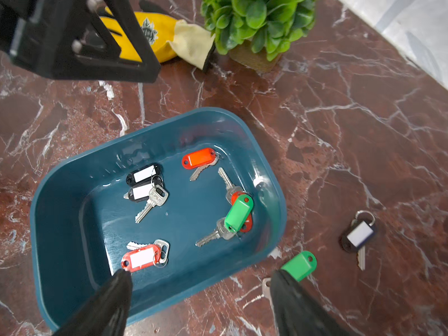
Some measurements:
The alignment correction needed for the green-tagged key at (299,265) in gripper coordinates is 12 cm to the right and 11 cm down.
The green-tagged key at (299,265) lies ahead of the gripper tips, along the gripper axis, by 9 cm.
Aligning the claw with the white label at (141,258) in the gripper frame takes 7 cm to the left and 10 cm down.
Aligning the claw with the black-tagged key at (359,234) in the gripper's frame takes 19 cm to the right and 8 cm down.
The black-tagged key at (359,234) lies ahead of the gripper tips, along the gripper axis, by 11 cm.
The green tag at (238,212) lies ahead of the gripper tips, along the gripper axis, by 13 cm.
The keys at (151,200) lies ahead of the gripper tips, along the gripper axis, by 14 cm.
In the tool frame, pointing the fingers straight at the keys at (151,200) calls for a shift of 7 cm to the left and 6 cm down.
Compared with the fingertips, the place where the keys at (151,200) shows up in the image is higher.
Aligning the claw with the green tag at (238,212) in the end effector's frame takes 5 cm to the right and 6 cm down.
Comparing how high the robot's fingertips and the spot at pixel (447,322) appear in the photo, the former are higher.
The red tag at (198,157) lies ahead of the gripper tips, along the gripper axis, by 18 cm.
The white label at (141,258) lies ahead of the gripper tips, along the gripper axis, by 10 cm.
